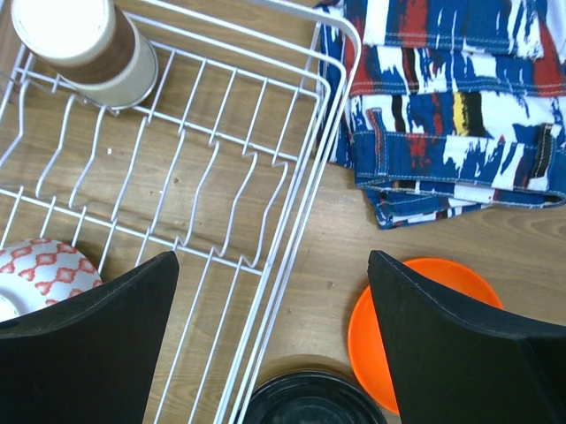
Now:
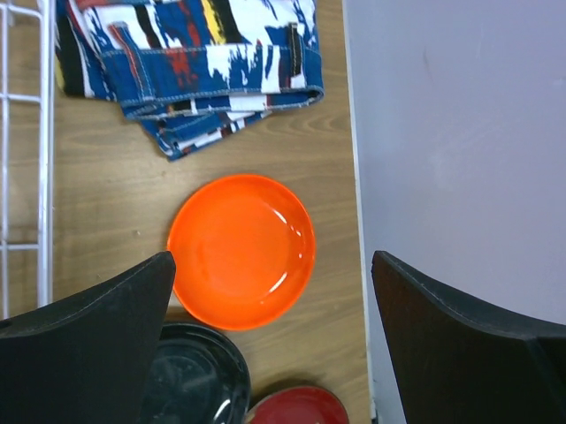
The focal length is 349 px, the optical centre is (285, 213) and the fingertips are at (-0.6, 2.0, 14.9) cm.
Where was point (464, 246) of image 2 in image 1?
out of view
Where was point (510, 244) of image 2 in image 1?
out of view
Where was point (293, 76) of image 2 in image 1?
[533, 177]
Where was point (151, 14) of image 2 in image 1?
[405, 103]
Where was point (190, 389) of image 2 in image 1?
out of view
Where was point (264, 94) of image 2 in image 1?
[493, 189]
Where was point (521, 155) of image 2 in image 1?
out of view
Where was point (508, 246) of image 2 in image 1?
out of view
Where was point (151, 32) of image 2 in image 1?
[400, 118]
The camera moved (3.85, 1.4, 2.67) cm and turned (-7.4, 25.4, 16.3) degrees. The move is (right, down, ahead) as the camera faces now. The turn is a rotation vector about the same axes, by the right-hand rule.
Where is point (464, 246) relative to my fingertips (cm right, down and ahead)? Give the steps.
Same point in image 1: out of view, so can't triangulate
Estimated depth ≈ 34.0 cm
Right of the camera ≈ 17.7 cm
Down from the camera ≈ 3.2 cm
From the fingertips = (right, down, depth) − fingertips = (17.7, 3.2, 34.0) − (-0.6, 2.0, 14.9) = (18.3, 1.2, 19.1) cm
Is that point where the fingertips would close? no
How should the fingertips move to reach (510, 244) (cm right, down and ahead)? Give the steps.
Same point in image 1: out of view, so can't triangulate
Estimated depth ≈ 30.1 cm
Right of the camera ≈ 19.7 cm
Down from the camera ≈ 2.7 cm
From the fingertips = (right, down, depth) − fingertips = (19.7, 2.7, 30.1) − (-0.6, 2.0, 14.9) = (20.3, 0.7, 15.2) cm
Is that point where the fingertips would close? no
